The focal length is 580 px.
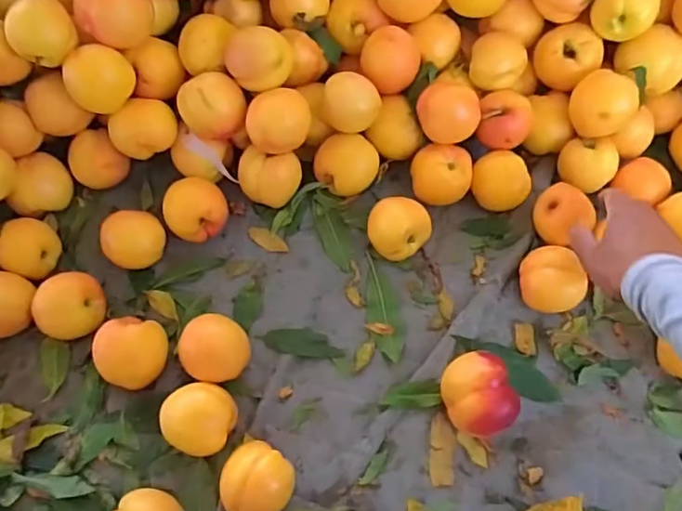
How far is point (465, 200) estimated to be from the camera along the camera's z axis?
61.1 cm

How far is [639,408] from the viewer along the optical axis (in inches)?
21.07

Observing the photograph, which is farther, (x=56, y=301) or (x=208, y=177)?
(x=208, y=177)

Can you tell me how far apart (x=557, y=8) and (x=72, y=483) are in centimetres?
64.7

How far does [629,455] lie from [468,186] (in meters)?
0.290

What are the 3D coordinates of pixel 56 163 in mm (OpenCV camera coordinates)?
(-301, -98, 611)

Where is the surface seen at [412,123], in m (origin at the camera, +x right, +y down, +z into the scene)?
(0.073, -0.136, 0.592)

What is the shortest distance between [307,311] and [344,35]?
28.6 centimetres

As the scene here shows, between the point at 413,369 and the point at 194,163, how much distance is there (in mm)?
305

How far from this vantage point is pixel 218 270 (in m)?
0.595

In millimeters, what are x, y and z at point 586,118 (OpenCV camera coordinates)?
(246, -137, 577)

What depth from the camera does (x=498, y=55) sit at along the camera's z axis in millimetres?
589

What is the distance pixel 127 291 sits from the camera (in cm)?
59.1

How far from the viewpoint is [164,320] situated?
58.3 cm

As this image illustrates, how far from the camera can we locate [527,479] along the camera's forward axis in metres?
0.515

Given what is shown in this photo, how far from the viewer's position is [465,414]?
504mm

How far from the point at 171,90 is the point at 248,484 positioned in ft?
1.269

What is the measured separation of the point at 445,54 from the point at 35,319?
484 millimetres

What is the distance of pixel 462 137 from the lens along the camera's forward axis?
583 mm

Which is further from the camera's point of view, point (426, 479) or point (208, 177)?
point (208, 177)

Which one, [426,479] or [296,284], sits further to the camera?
[296,284]
